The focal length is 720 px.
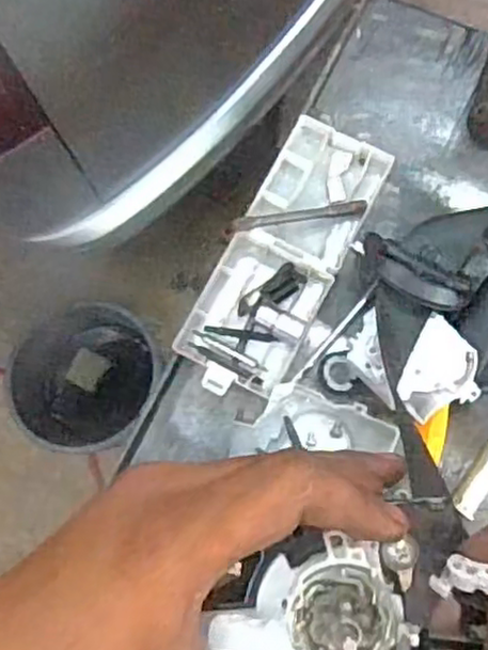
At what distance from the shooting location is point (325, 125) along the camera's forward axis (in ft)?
1.96

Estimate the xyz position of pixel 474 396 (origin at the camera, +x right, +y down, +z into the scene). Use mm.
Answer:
(169, 52, 520)

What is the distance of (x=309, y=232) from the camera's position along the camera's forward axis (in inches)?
23.16

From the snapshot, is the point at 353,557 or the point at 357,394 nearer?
the point at 353,557

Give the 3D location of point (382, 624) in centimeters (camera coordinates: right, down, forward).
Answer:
(4.9, 10.4, 25.5)

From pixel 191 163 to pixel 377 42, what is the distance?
0.60m

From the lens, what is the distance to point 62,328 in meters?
1.43

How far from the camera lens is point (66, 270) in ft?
4.61

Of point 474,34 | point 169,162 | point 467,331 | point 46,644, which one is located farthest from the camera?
point 169,162

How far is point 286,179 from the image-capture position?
59.0 centimetres

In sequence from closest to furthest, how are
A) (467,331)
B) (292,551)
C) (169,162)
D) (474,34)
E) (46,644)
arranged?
(46,644)
(292,551)
(467,331)
(474,34)
(169,162)

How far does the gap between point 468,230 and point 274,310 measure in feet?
0.52

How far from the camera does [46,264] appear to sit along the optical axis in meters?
1.41

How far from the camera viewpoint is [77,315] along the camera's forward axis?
142.2cm

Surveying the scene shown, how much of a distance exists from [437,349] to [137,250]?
0.97m

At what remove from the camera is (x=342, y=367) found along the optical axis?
0.56 m

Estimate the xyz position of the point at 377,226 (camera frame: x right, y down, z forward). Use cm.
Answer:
(11.0, -8.1, 58.7)

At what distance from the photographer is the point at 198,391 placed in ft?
1.84

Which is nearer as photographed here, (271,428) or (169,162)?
(271,428)

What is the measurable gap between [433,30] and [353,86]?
8.8 centimetres

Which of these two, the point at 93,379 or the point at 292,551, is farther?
the point at 93,379

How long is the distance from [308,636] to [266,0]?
119.9cm
